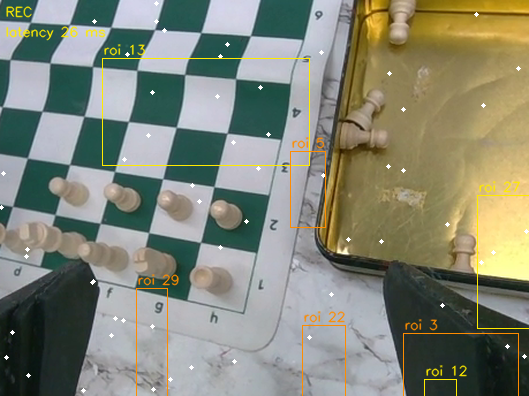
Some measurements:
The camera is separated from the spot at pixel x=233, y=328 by 0.30 metres.
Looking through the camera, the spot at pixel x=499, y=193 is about 0.28 metres away.
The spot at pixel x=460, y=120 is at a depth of 0.30 metres.
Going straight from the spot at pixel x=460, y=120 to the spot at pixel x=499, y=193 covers 0.05 metres.
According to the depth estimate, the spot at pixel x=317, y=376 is 0.28 metres from the camera.
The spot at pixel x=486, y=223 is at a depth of 0.28 metres.
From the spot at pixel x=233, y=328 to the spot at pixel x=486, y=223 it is 0.16 metres.
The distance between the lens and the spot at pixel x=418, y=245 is 0.29 metres.
